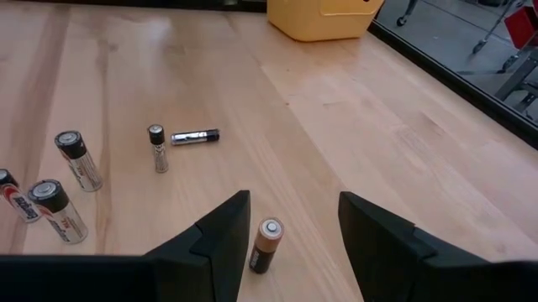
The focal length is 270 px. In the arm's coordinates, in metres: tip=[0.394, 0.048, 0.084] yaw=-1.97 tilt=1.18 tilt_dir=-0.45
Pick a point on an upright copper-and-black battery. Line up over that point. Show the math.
Upright copper-and-black battery: pixel (265, 243)
Where the gripper would land: (270, 288)
Error right in the picture ≈ -0.008 m
Error up in the picture ≈ 0.009 m
Picture right, in the arm's axes = (cos(yaw), sin(yaw)) = (cos(-1.97), sin(-1.97)) = (-0.389, -0.921)
Picture up, in the arm's axes = (-sin(yaw), cos(yaw)) = (0.921, -0.389)
Move = error right × picture right + error up × picture up = -0.008 × (-0.389, -0.921) + 0.009 × (0.921, -0.389) = (0.011, 0.004) m
Target = tip + move = (0.394, 0.048) + (0.011, 0.004) = (0.405, 0.052) m
Distance to move = √(0.011² + 0.004²) = 0.012 m
Lined up already (within 0.02 m)? 0.012 < 0.02, so yes
